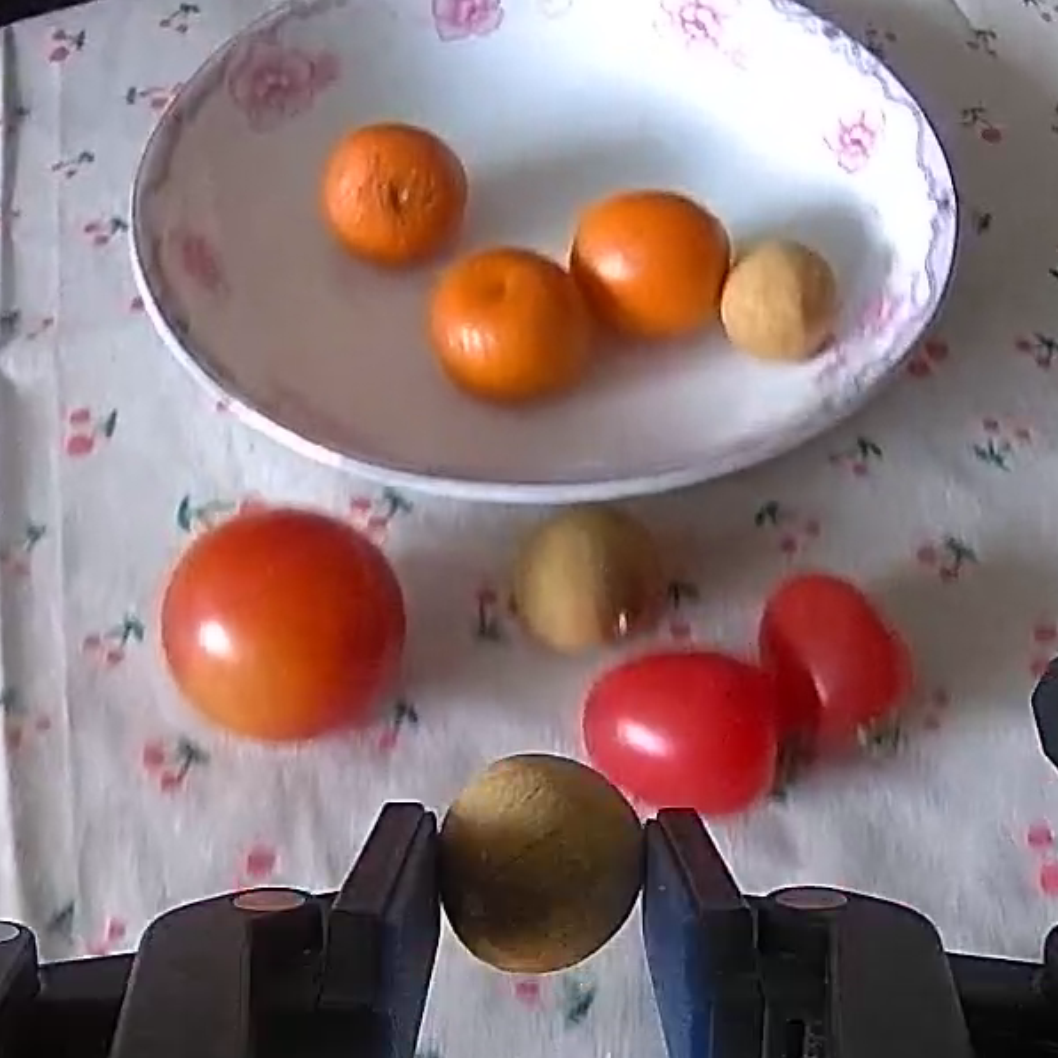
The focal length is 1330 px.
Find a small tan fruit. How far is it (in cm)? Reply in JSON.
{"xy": [536, 870], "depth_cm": 14.1}
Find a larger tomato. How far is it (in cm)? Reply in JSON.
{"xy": [281, 622], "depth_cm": 21.9}
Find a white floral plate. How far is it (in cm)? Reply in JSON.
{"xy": [576, 77], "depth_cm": 34.1}
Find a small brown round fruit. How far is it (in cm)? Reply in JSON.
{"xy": [586, 574], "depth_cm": 23.9}
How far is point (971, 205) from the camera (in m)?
0.331
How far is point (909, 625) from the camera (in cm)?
26.0
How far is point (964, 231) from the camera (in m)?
0.326
